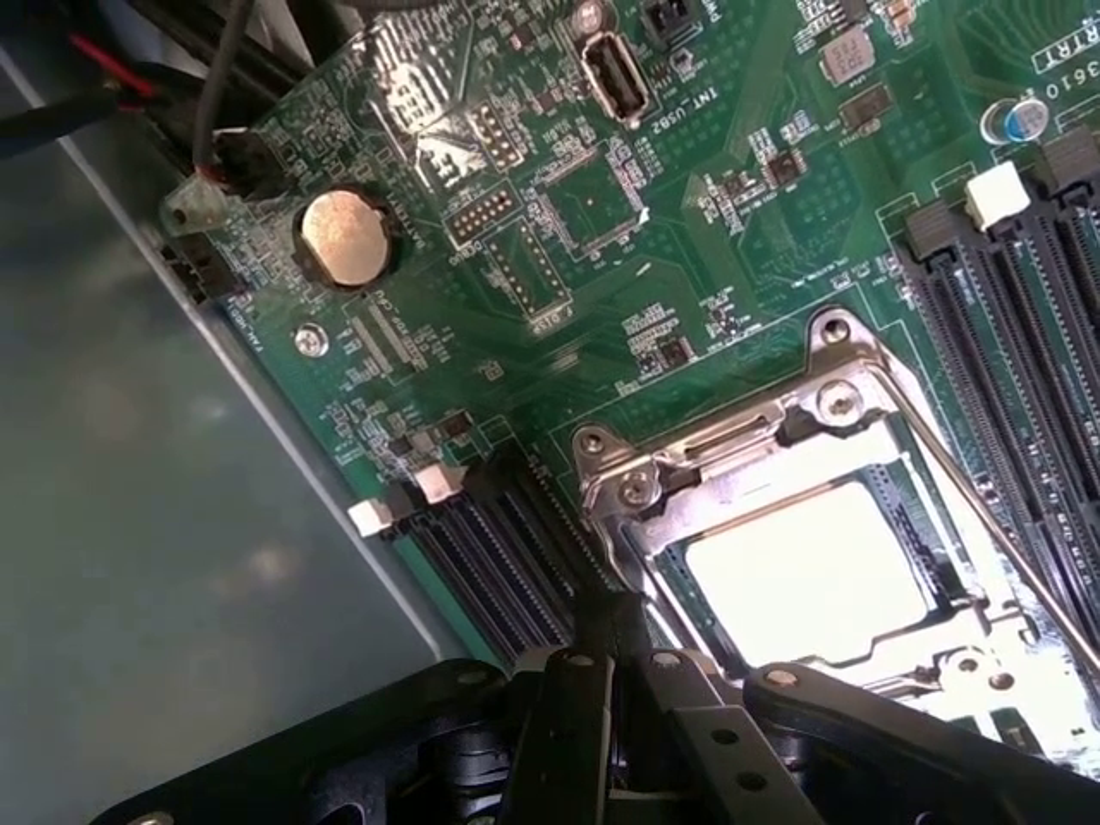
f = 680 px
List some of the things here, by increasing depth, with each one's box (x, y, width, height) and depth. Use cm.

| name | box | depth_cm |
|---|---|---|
| blue capacitor | [980, 96, 70, 50] | 10.7 |
| black cable | [192, 0, 62, 179] | 11.0 |
| metal USB port | [581, 31, 70, 98] | 11.2 |
| black memory slot | [968, 244, 132, 397] | 12.2 |
| black memory slot | [911, 256, 160, 349] | 12.4 |
| green motherboard | [163, 0, 937, 502] | 13.3 |

